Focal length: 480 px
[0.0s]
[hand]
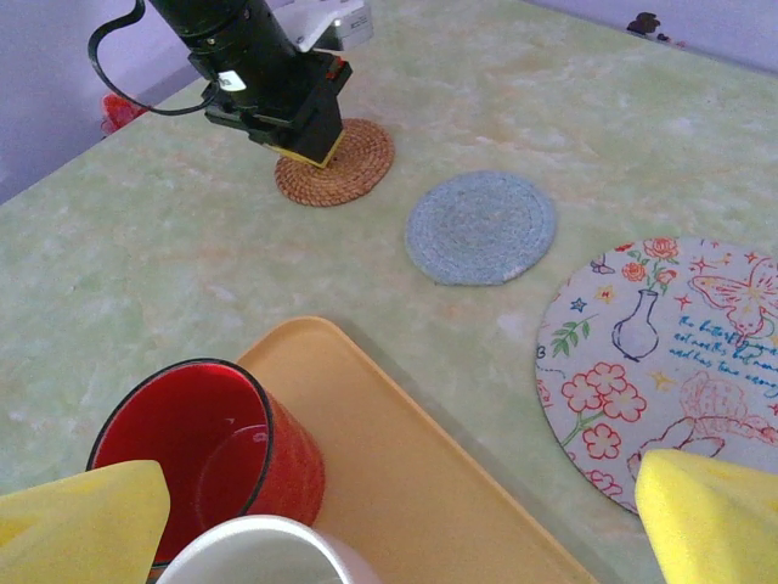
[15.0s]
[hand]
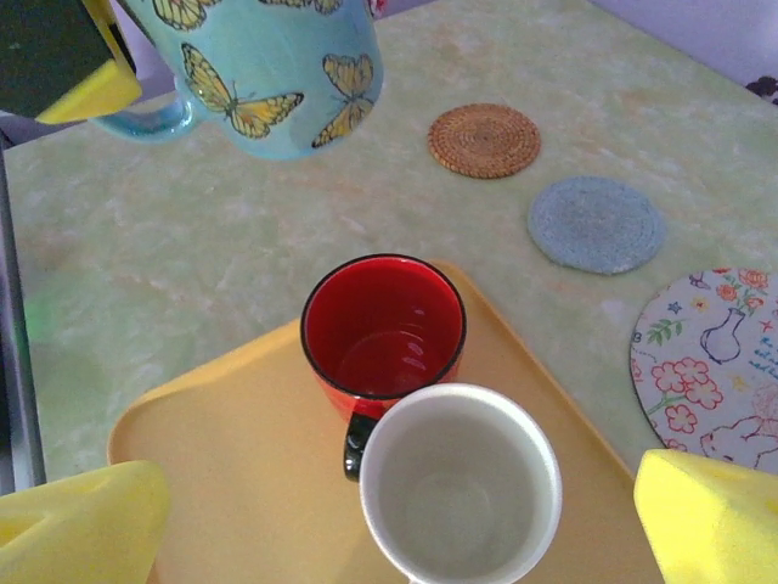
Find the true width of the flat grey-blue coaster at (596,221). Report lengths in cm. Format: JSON {"estimate_cm": 11}
